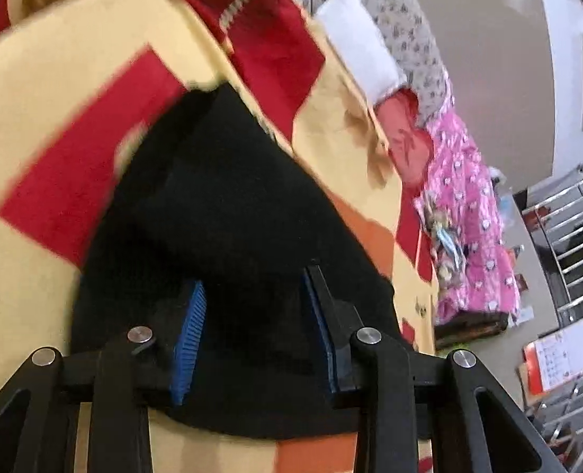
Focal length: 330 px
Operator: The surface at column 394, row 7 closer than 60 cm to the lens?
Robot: No.
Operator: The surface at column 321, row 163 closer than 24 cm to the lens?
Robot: No.
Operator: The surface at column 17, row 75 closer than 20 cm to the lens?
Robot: Yes.
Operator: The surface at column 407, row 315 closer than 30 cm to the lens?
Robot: No.
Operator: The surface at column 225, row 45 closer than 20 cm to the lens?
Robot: No.
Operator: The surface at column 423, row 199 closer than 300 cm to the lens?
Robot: Yes.
